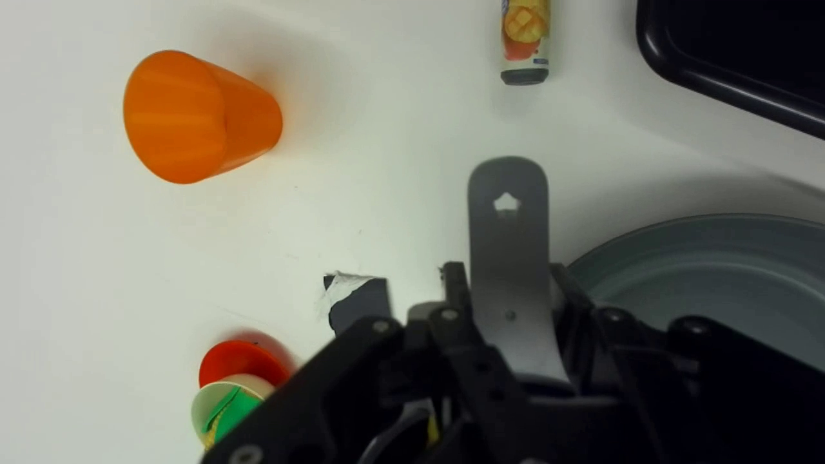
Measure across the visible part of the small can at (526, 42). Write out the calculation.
Actual size: about 2.6 cm
Edge pixels: (501, 42), (548, 43)
Apparent size = sqrt((548 - 501)^2 + (43 - 42)^2) = 47 px
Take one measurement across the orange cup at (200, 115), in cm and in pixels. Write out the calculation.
Actual size: about 7.8 cm
Edge pixels: (174, 183), (220, 67)
Apparent size = sqrt((220 - 174)^2 + (183 - 67)^2) = 125 px
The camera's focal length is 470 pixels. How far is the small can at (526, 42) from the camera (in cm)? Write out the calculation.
Distance = focal length * actual size / apparent size = 470 * 2.6 / 47 = 26.0 cm
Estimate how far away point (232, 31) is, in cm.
34.8
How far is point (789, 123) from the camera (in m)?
0.24
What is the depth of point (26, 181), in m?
0.45
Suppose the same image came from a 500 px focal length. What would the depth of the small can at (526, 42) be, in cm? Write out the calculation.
Distance = focal length * actual size / apparent size = 500 * 2.6 / 47 = 27.7 cm
